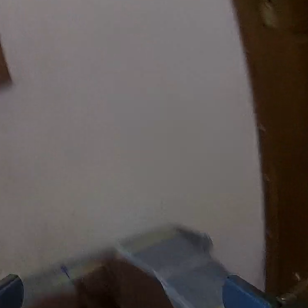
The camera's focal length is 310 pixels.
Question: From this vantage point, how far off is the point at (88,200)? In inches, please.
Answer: 20.3 in

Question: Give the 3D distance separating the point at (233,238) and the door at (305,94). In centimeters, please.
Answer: 40.3 cm

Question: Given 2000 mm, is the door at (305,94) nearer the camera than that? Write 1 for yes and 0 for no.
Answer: 1

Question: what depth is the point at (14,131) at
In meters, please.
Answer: 0.450 m

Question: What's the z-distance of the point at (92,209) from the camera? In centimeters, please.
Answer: 52.1 cm

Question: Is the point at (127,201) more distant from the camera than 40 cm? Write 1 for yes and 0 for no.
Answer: 1

